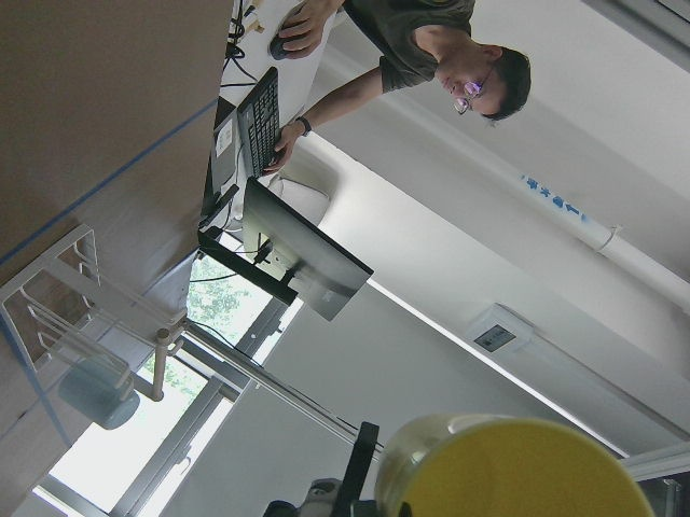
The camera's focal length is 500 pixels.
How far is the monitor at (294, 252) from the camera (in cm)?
113.4
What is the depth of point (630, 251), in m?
2.409
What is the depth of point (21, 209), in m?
0.494
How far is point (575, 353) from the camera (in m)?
2.563
